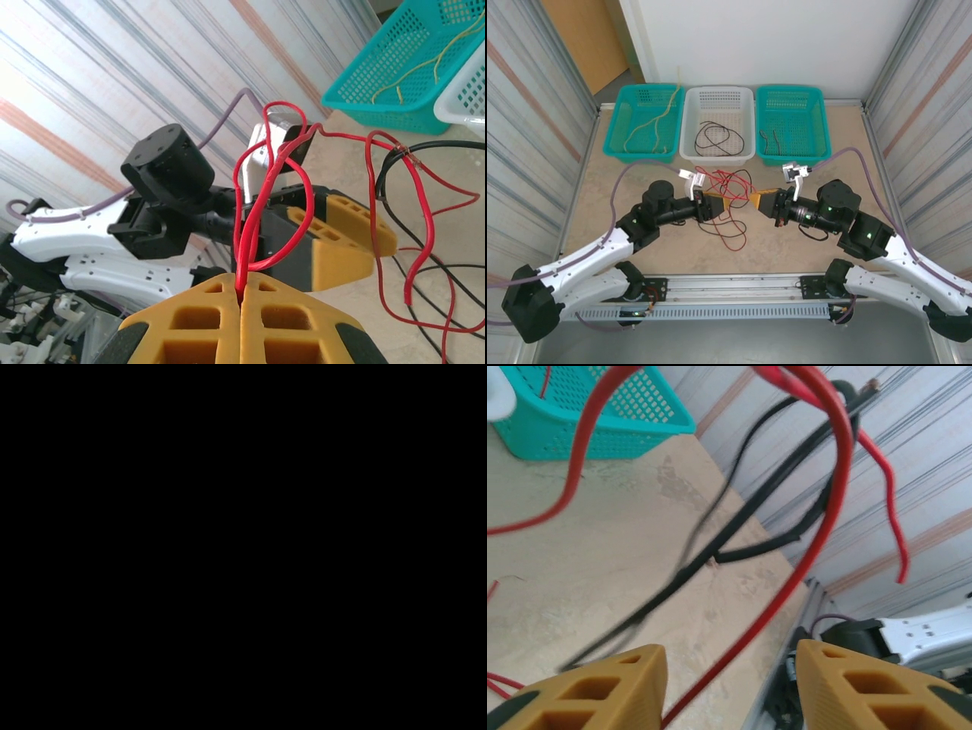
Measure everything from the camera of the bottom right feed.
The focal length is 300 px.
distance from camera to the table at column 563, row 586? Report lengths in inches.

11.4 in

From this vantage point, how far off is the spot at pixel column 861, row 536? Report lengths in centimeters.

67.0 cm

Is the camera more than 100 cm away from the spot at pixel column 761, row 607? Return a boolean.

false

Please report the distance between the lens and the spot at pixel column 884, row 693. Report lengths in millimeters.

69 mm

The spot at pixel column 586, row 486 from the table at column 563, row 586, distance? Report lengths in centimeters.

14.9 cm

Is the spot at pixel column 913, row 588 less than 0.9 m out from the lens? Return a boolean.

true

